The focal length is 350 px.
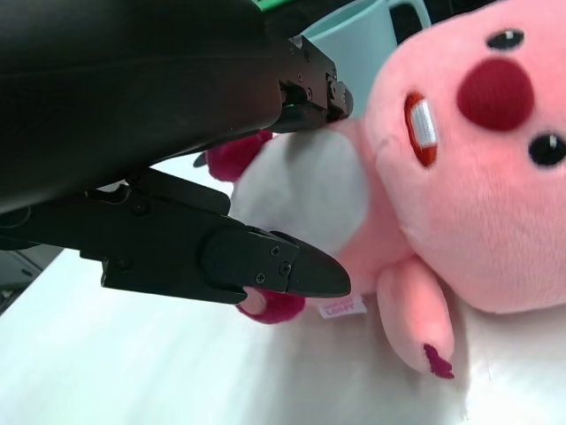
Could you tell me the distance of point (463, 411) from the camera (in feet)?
0.43

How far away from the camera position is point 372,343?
16.8 centimetres

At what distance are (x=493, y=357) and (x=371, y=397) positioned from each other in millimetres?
52

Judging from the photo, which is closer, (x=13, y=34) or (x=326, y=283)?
(x=13, y=34)

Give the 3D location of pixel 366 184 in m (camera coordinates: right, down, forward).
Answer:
(0.028, -0.010, 0.127)

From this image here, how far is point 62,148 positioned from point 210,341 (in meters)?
0.19

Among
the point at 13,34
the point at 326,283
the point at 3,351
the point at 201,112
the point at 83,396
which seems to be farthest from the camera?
the point at 3,351

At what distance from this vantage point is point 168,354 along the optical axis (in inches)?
8.93

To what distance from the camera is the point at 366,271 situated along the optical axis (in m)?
0.14

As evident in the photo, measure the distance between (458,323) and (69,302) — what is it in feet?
1.20

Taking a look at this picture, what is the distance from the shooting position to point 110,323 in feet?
0.94

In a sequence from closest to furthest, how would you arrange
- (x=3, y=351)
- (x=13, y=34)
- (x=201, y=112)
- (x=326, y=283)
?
(x=13, y=34) < (x=201, y=112) < (x=326, y=283) < (x=3, y=351)

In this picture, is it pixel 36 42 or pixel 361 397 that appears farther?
pixel 361 397

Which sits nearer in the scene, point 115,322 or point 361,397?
point 361,397

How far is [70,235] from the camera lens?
76 millimetres

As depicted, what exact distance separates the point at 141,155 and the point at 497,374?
5.81 inches

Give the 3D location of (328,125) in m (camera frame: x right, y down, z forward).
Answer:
(0.016, -0.034, 0.137)

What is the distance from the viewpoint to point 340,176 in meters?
0.13

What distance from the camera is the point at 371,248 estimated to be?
13.9 cm

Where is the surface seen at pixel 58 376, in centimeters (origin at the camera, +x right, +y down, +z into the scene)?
(-17.7, 12.7, 26.8)

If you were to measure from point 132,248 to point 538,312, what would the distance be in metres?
0.16

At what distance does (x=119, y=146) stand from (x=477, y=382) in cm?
14.9

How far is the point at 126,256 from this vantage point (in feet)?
0.27
